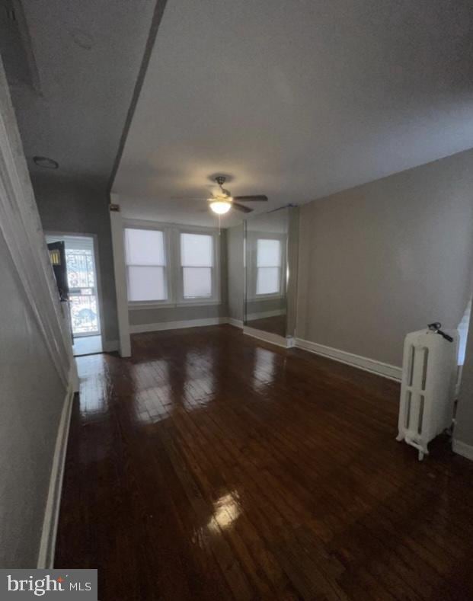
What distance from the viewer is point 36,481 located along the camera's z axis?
3.59 feet

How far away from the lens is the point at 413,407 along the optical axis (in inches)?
69.1

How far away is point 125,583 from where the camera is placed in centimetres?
102

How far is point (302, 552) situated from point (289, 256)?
381 centimetres

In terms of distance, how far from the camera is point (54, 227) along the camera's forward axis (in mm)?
3680

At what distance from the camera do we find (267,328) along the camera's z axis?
4.96 meters

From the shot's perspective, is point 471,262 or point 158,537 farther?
point 471,262

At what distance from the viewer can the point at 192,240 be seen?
5.84 meters

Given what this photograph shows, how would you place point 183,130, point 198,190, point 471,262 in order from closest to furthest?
point 183,130
point 471,262
point 198,190

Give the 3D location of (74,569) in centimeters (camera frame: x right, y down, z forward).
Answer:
(-71, 118, 104)

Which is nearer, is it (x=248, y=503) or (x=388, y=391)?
(x=248, y=503)

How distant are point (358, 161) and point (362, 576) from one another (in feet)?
10.7

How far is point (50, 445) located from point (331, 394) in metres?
2.54

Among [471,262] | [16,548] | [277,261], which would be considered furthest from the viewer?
[277,261]

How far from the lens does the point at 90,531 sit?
48.4 inches

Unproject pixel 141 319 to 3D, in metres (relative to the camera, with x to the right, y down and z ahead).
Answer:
(-2.17, 0.43, 5.42)

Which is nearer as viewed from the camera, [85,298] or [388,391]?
[388,391]

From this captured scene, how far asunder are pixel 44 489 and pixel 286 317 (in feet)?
12.6

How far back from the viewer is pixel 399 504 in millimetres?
1395

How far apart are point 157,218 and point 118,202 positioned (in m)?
1.54

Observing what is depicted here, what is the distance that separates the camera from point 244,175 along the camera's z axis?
2982mm

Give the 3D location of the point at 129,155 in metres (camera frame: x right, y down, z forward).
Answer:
(-1.09, -1.49, 2.43)

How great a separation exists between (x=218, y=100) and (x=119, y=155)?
56.1 inches
